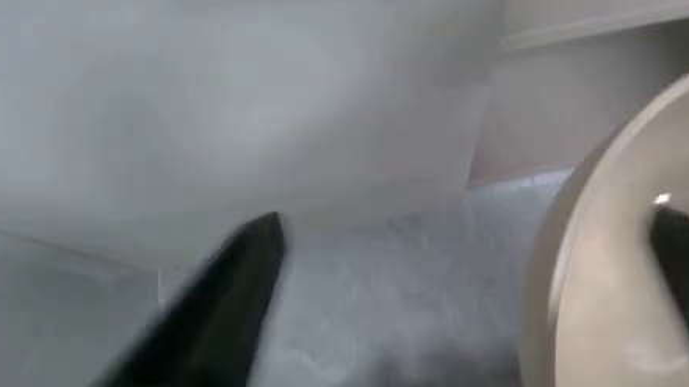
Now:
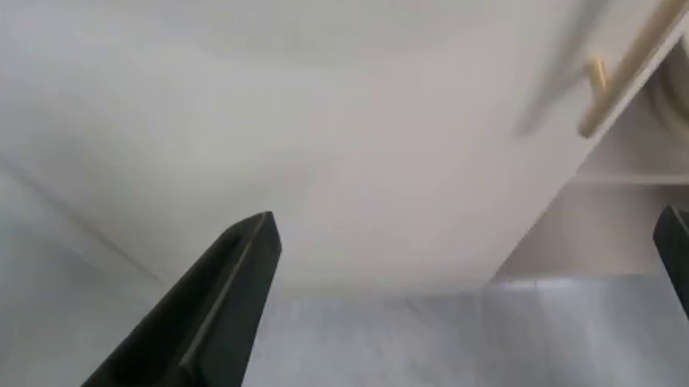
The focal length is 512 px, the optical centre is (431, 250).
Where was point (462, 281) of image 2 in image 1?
[433, 194]
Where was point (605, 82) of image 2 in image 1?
out of view
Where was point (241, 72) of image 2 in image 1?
out of view
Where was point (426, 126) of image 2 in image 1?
out of view
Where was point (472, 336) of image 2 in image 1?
[466, 251]
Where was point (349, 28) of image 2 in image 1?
out of view
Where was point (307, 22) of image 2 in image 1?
out of view
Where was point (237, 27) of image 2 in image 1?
out of view
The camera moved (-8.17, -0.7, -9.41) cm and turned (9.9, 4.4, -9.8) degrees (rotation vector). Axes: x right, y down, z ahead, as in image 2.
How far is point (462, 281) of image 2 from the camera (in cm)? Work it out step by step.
Same point in image 1: (433, 194)
Lens distortion: small
With the camera's turn undone = (433, 194) rotated by (-9.9, -4.4, 9.8) degrees = (396, 280)
Shift in x = 396 - 462 = -66 px
Pixels from centre = 396 - 431 = -35 px
Depth = (focal length * move right - pixels from centre * move ahead) / shift = (512 * (-8.17) - (-35) * (-9.41)) / (-66) = (-4183.04 - 329.35) / (-66) = -4512.39 / (-66) = 68.4 cm
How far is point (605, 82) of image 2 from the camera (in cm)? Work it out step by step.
Same point in image 1: out of view, so can't triangulate
Depth by eye ≈ 27.2 cm
